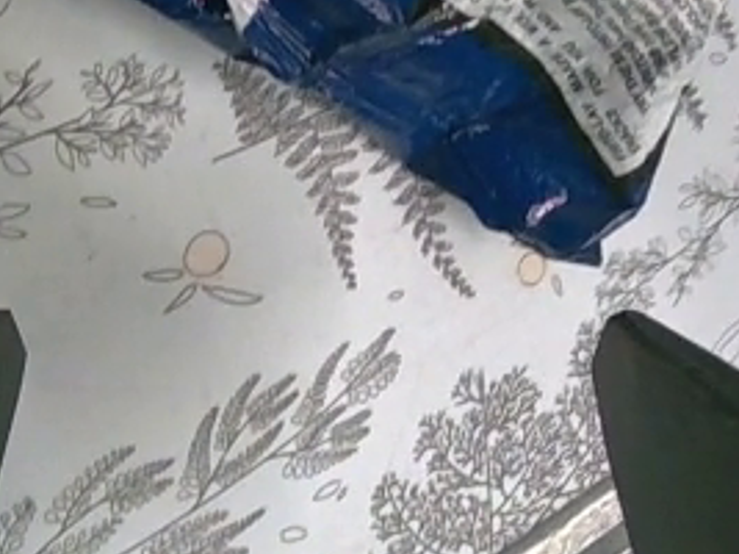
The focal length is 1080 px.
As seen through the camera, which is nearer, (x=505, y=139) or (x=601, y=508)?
(x=505, y=139)

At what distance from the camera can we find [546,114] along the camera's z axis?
0.181 meters

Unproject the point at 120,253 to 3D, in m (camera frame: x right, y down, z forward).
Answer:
(-0.041, -0.004, 0.176)

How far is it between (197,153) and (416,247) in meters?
0.050

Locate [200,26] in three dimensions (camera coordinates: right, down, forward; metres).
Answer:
(-0.025, -0.037, 0.155)

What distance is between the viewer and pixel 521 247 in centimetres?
22.3

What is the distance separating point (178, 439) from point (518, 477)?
0.081 m

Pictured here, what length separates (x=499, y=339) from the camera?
0.735 feet

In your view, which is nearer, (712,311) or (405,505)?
(405,505)

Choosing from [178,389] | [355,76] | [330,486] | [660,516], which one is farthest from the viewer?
[330,486]

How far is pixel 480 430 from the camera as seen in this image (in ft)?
0.742

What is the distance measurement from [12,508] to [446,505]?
0.090m

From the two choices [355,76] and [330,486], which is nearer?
[355,76]

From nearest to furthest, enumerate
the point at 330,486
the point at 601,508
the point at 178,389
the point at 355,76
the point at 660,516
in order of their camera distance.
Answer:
the point at 660,516 < the point at 355,76 < the point at 178,389 < the point at 330,486 < the point at 601,508

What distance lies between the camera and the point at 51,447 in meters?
0.176

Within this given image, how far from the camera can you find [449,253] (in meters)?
0.212

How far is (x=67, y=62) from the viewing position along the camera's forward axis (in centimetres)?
16.4

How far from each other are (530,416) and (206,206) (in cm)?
9.0

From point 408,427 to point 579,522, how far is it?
56 millimetres

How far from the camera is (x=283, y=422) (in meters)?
0.200

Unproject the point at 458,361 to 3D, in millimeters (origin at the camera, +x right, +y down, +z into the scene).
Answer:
(18, 17, 219)

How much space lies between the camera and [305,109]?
0.189 metres
